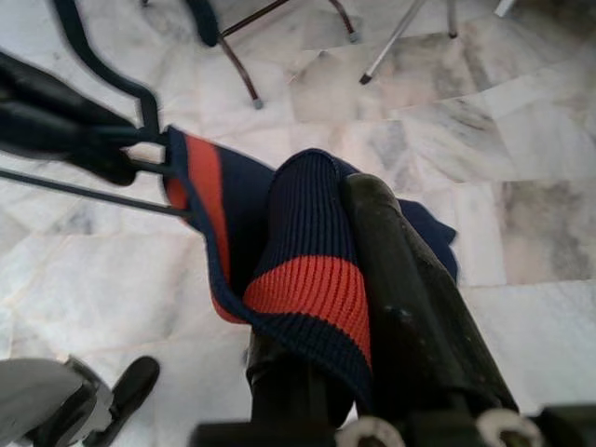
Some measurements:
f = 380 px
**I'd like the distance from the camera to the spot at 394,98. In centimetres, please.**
I'd say 117.9 centimetres.

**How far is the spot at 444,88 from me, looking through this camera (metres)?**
Close to 1.218 metres.

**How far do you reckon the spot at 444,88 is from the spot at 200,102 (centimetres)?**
Roughly 77.7 centimetres.

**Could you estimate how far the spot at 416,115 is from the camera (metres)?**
About 1.156 metres from the camera.

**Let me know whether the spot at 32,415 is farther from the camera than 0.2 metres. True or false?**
true

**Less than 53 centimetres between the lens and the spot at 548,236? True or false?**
false

